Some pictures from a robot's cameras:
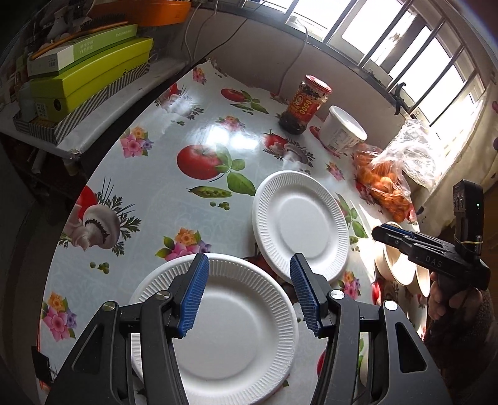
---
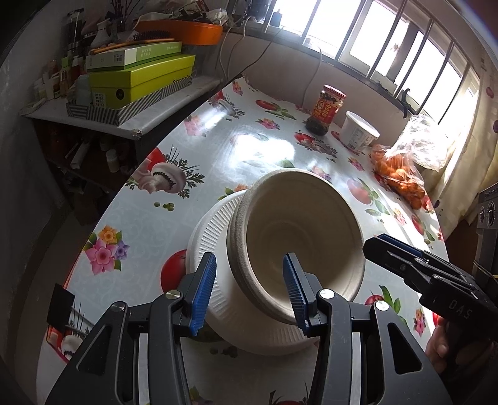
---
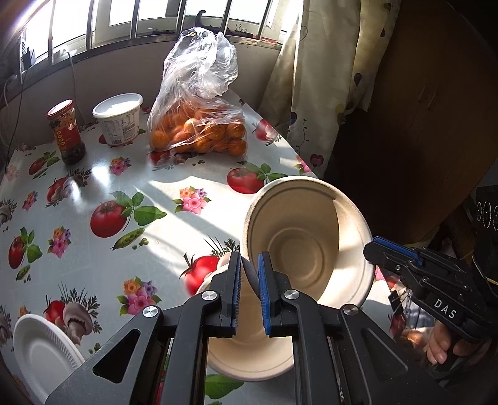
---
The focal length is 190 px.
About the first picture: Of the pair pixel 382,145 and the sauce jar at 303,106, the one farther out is pixel 382,145.
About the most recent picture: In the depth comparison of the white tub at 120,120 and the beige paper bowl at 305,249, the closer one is the beige paper bowl.
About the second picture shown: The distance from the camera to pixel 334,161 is 39.9 cm.
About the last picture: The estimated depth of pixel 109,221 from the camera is 23.8 cm.
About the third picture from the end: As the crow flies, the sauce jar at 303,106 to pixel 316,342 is 41.3 cm.
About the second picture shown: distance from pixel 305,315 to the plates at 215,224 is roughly 13.2 cm
